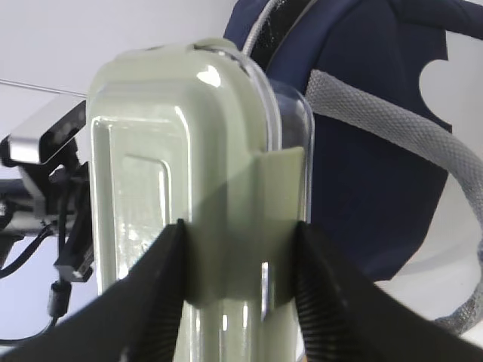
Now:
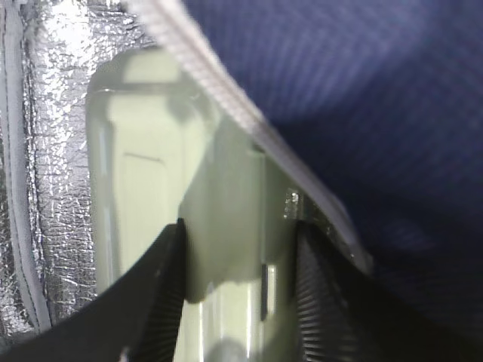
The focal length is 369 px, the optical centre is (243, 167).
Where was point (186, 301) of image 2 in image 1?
moved
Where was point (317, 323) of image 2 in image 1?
on the gripper
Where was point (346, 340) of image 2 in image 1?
on the gripper
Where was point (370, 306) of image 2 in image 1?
on the gripper
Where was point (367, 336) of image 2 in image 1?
on the gripper
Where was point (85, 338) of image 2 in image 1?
on the gripper
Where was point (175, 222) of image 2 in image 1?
moved
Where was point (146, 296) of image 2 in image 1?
on the gripper
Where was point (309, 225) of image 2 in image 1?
on the gripper
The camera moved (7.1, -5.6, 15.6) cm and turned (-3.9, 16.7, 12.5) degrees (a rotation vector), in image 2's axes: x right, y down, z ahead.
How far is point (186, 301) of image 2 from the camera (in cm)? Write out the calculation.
In image 1: it moved, so can't triangulate
Depth ~ 10.8 cm
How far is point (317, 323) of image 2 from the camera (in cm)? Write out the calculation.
In image 1: it moves with the camera, so can't triangulate
Depth ~ 9.0 cm
